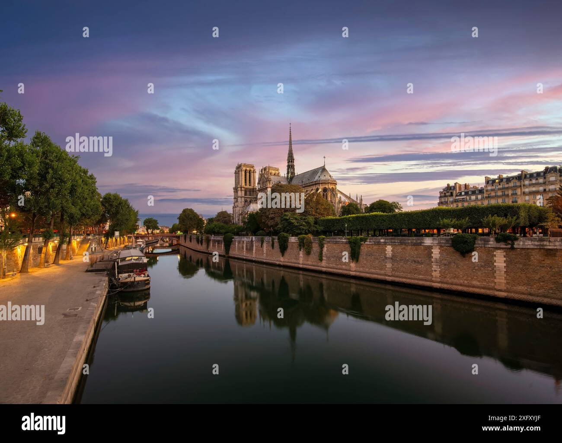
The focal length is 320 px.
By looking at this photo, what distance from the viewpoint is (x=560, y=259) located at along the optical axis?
17766 mm

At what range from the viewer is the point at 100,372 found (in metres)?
11.6

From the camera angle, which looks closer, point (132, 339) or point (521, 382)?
point (521, 382)

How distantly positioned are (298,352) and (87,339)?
8.53 meters

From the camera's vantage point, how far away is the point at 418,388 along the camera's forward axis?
10.7m

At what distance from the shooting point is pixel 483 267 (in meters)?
21.4

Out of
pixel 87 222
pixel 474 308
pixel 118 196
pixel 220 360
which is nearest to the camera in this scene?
pixel 220 360

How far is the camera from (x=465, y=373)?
11.9 metres

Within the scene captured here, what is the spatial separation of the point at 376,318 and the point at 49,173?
27351 millimetres

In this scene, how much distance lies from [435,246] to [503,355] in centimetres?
1198

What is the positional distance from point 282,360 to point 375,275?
1840 centimetres

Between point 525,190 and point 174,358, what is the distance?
261 ft

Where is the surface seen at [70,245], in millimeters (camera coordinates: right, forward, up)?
(-27800, 41562, -3136)

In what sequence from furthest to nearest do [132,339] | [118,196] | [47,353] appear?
[118,196]
[132,339]
[47,353]

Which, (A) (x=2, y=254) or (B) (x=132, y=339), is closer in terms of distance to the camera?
(B) (x=132, y=339)

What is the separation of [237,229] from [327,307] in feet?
159

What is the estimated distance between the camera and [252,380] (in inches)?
449

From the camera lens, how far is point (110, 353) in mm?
13641

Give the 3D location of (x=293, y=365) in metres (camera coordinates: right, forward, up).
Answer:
(0.52, 12.82, -5.86)

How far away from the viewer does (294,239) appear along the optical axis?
41562 millimetres

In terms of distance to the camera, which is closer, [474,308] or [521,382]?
[521,382]

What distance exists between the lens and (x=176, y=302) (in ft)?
79.5

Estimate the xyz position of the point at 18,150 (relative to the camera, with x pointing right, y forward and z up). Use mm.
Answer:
(-17660, 21188, 4797)
